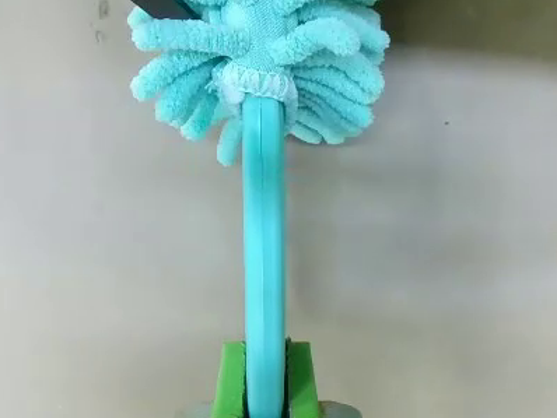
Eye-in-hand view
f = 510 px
> Does the teal duster at pixel (272,11) sit beyond the 200mm mark from the camera? True or false?
False.
> Does the spot at (16,215) sit beyond the 100mm mark from the camera? True or false?
True.
> Does the spot at (192,382) sit beyond the 510mm mark from the camera? True or false?
False.
> Does the spot at (80,45) sit beyond the 400mm mark from the camera? True or false?
False.
> Does the spot at (323,206) sit beyond the 400mm mark from the camera? True or false?
False.
> Does the spot at (177,326) sit beyond the 140mm mark from the camera? True or false?
True.
